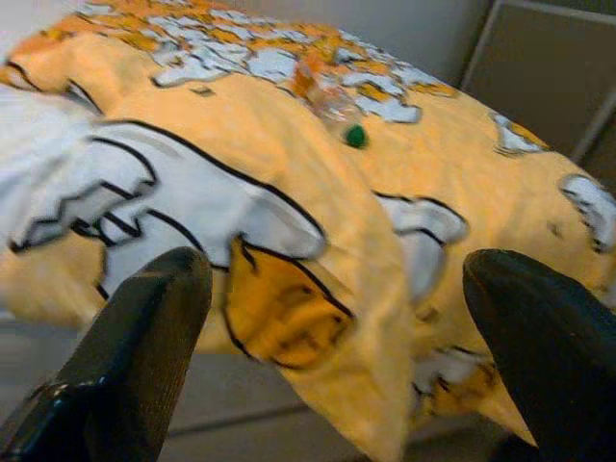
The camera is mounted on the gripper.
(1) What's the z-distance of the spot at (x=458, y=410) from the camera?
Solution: about 62.3 centimeters
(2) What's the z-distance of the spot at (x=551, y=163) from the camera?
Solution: about 57.9 centimeters
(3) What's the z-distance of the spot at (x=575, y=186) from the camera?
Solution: about 54.7 centimeters
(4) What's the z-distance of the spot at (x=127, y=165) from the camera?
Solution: about 34.6 centimeters
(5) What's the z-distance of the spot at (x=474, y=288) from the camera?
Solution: about 9.9 centimeters
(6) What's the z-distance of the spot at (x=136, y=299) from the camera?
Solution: about 7.0 centimeters
